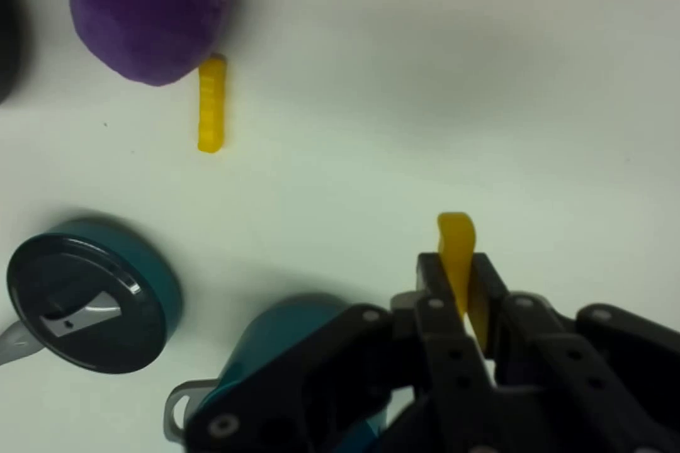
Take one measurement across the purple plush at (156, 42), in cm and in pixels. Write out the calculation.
Physical span ~ 5.5 cm
Opposite edges: (84, 42), (215, 42)
Span in the image = 215 - 84 = 131 px
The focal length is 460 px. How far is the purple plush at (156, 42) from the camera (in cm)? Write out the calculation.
Distance from the camera = focal length * physical span / span in the image = 460 * 5.5 / 131 = 19.3 cm
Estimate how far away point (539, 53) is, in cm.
22.7
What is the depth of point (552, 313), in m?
0.125
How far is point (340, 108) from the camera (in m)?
0.252
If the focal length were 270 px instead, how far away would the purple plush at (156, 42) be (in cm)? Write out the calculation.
Distance from the camera = focal length * physical span / span in the image = 270 * 5.5 / 131 = 11.3 cm
